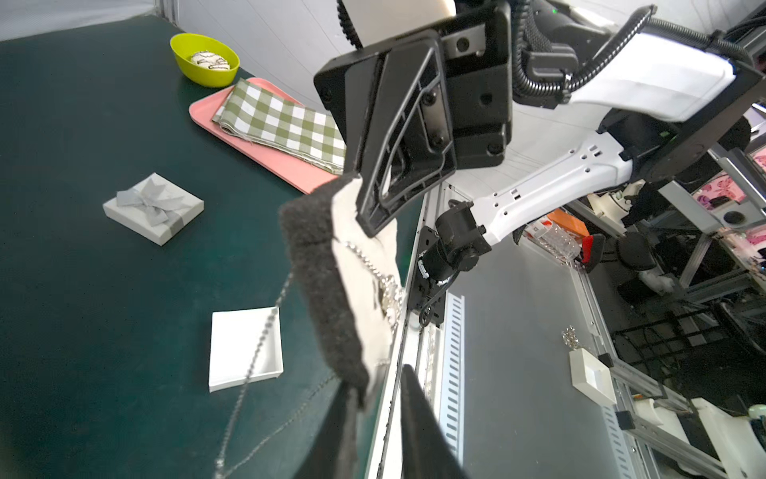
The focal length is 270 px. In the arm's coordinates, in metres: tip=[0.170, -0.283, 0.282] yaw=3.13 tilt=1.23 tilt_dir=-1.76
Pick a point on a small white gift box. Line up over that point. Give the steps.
Small white gift box: pixel (155, 208)
Where the gripper would land: (380, 382)
Offset right in the image ~ -0.197 m
Offset up in the image ~ 0.220 m
Image right, in the arm's axes = (cos(yaw), sin(yaw)) = (cos(3.13), sin(3.13)) = (-1.000, 0.012)
Image up, in the arm's axes = (-sin(yaw), cos(yaw)) = (-0.012, -1.000)
Move = offset right * image right + offset up * image up = -0.197 * (-1.000, 0.012) + 0.220 * (-0.012, -1.000) = (0.194, -0.222) m
Goal = tip + move = (0.170, -0.283) + (0.194, -0.222) = (0.364, -0.505) m
Length of the move = sqrt(0.194**2 + (-0.222)**2) = 0.295 m
Lined up before the move (within 0.02 m)? 0.295 >= 0.02, so no
